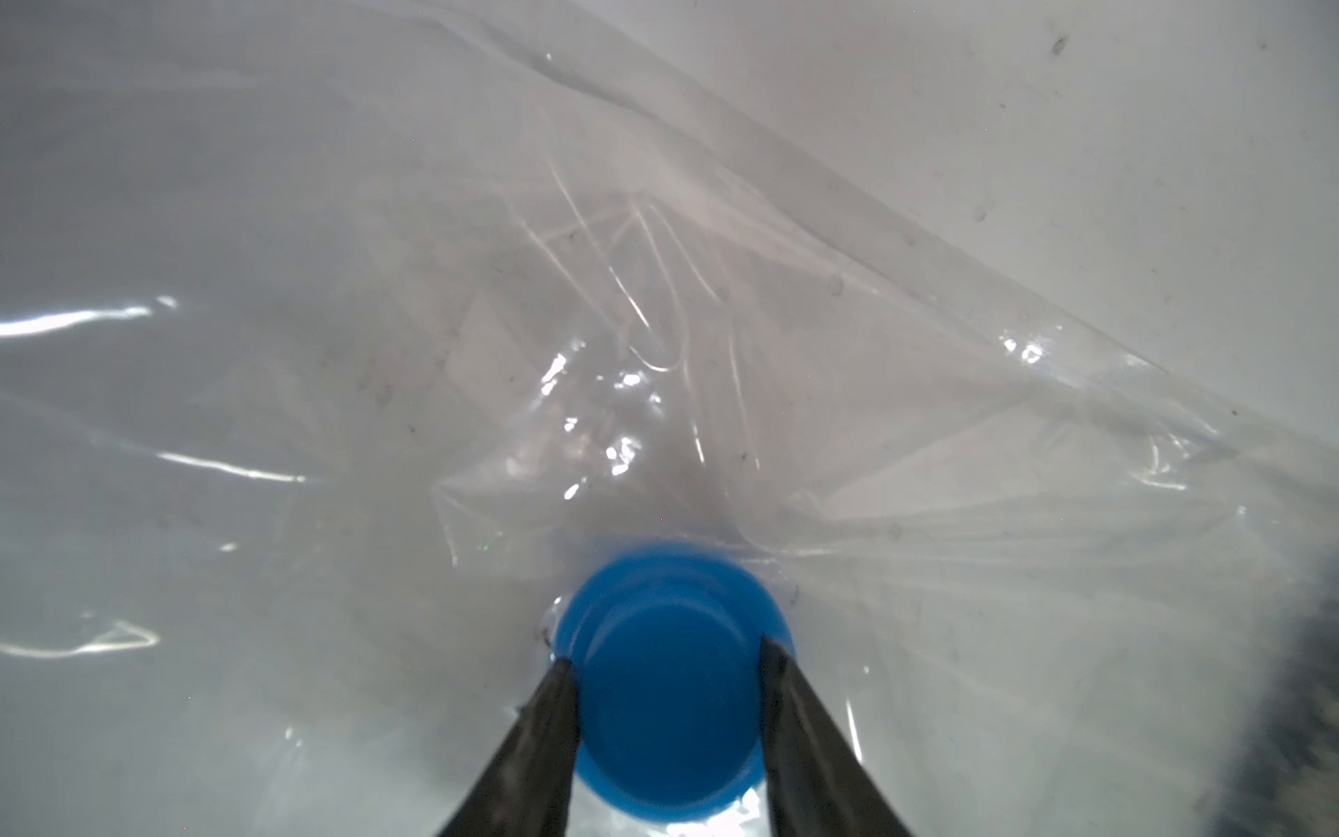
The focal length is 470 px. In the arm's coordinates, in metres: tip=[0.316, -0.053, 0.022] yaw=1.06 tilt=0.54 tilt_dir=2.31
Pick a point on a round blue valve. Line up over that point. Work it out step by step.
Round blue valve: at (667, 709)
Where the gripper would land: (667, 674)
Offset right in the image ≈ -0.001 m
Offset up in the image ≈ -0.002 m
Image right, in the arm's axes = (cos(yaw), sin(yaw)) = (cos(1.06), sin(1.06)) = (0.489, 0.872)
Image up, in the arm's axes = (-sin(yaw), cos(yaw)) = (-0.872, 0.489)
Move = offset right × image right + offset up × image up = -0.001 × (0.489, 0.872) + (-0.002) × (-0.872, 0.489) = (0.001, -0.002) m
New position = tip + move = (0.316, -0.053) + (0.001, -0.002) = (0.317, -0.055) m
Length of the move = √(0.001² + (-0.002)²) = 0.002 m
Lined up before the move (within 0.02 m)? 0.002 < 0.02, so yes
